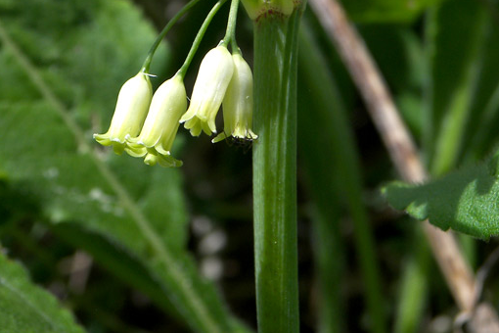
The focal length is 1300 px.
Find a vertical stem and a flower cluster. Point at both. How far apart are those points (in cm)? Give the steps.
Vertical stem: pixel (277, 241), depth ≈ 19.0 cm
Flower cluster: pixel (173, 109), depth ≈ 18.9 cm
Gap in the image plane ≈ 2.5 cm
Depth gap = 19.0 − 18.9 = 0.1 cm
Straight-line distance = √(gap in the image plane² + depth gap²) = √(2.5² + 0.1²) = 2.5 cm
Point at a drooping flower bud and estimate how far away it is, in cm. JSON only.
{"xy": [208, 91], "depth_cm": 18.6}
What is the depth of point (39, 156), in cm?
27.9
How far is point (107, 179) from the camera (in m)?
0.28
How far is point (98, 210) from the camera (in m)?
0.28
